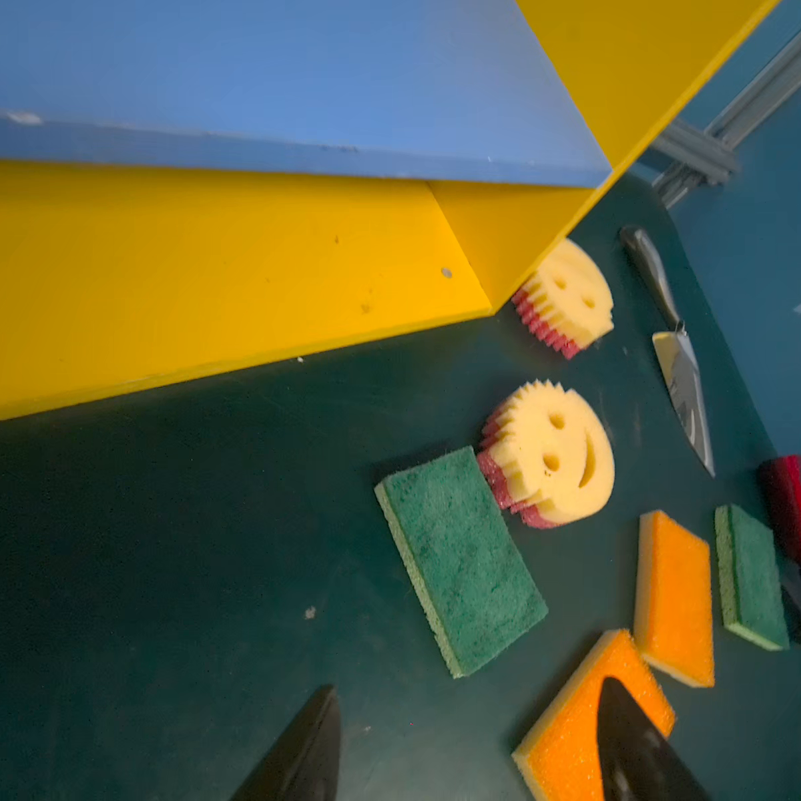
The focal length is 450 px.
**To narrow the gap between the green sponge seen at 474,588 and the orange-topped sponge seen at 675,574 by nudging only the orange-topped sponge seen at 675,574, which side of the orange-topped sponge seen at 675,574 do you touch, left or right, in the camera's view?**
right

**To nest the green sponge seen at 474,588 onto the orange-topped sponge seen at 675,574, which horizontal direction must the green sponge seen at 474,588 move as the camera sees it: left or right?**
right

